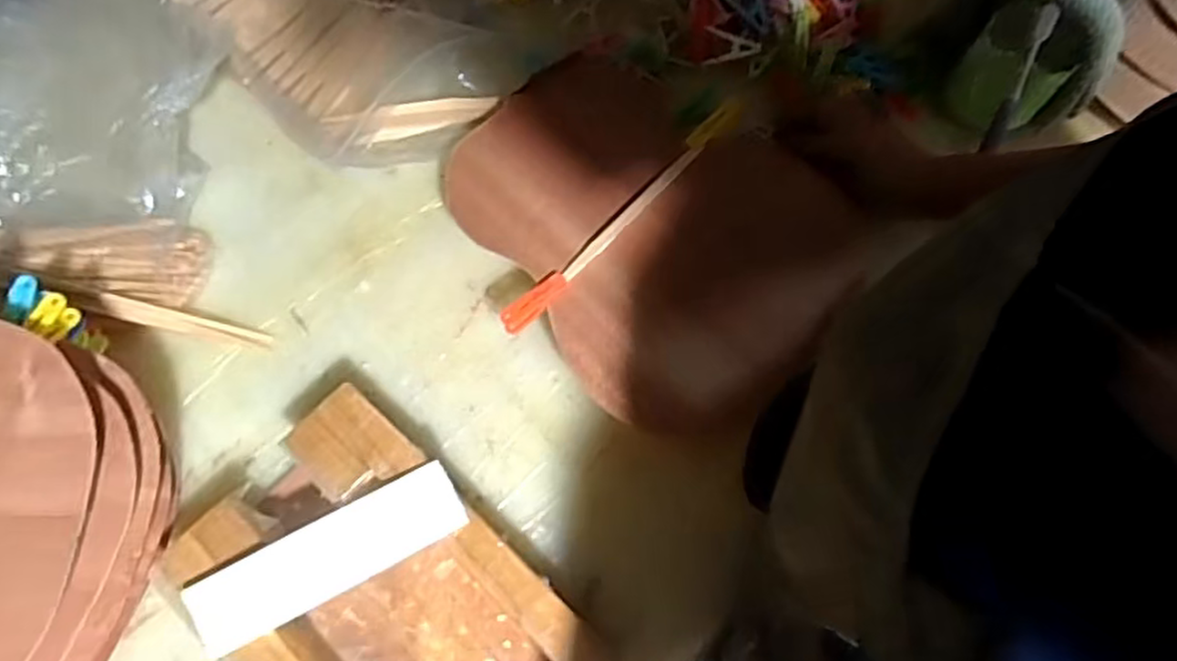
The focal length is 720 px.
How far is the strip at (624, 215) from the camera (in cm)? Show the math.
Edge pixels: (695, 147), (563, 279)
Real size ≈ 14.5 cm
Apparent size = √((695 − 563)² + (279 − 147)²) = 187 px
Depth = focal length × real size ÷ apparent size = 720 × 14.5 ÷ 187 = 55.8 cm
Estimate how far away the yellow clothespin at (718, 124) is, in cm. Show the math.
Edge pixels: (691, 148), (743, 101)
Real size ≈ 5.6 cm
Apparent size = √((743 − 691)² + (148 − 101)²) = 70 px
Depth = focal length × real size ÷ apparent size = 720 × 5.6 ÷ 70 = 57.6 cm
